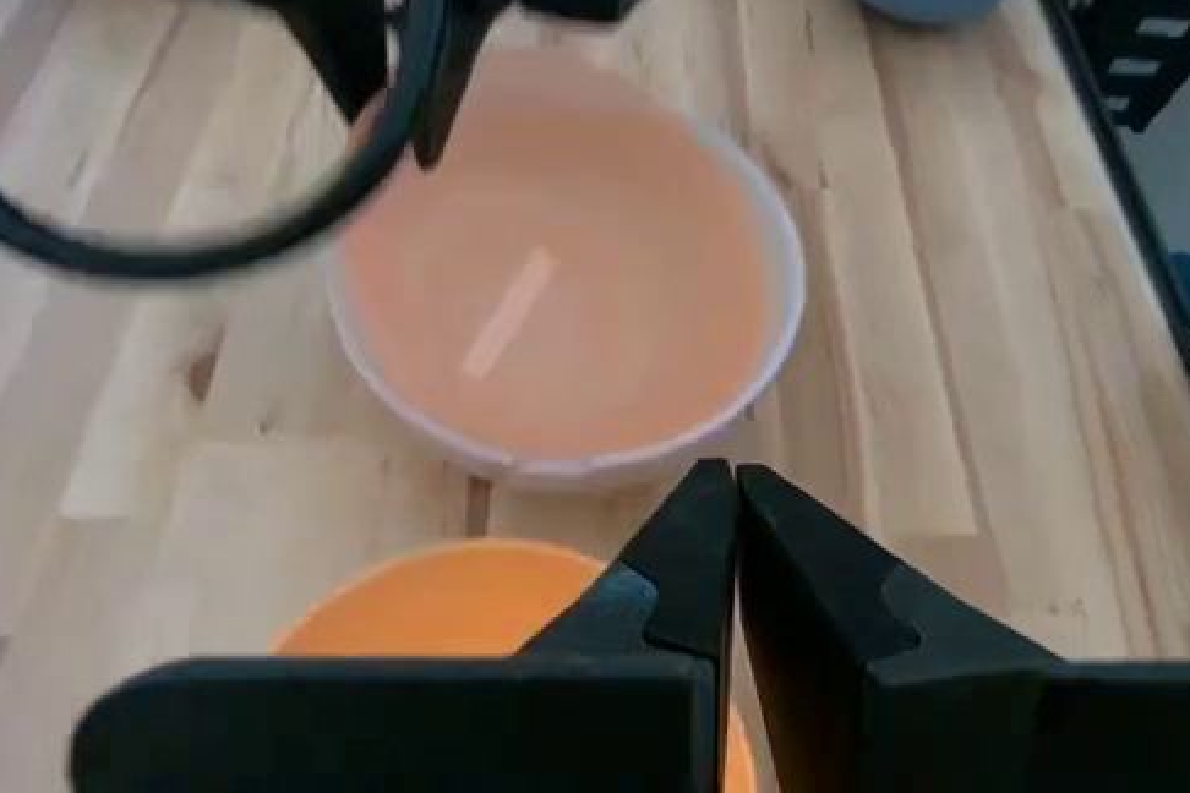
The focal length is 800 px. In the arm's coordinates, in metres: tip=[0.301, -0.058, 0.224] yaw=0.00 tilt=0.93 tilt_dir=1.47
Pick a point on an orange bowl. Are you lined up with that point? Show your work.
Orange bowl: at (454, 600)
Where the gripper would land if lowered vertically: (616, 736)
Error right in the image ≈ -0.062 m
Error up in the image ≈ 0.039 m
Image right, in the arm's axes = (cos(yaw), sin(yaw)) = (cos(0.00), sin(0.00)) = (1.000, 0.000)
Image up, in the arm's axes = (-sin(yaw), cos(yaw)) = (0.000, 1.000)
Move = error right * image right + error up * image up = -0.062 * (1.000, 0.000) + 0.039 * (0.000, 1.000) = (-0.062, 0.039) m
Goal = tip + move = (0.301, -0.058) + (-0.062, 0.039) = (0.239, -0.019) m
Distance to move = sqrt((-0.062)^2 + 0.039^2) = 0.073 m
Lined up (within 0.02 m)? 0.073 >= 0.02, so no
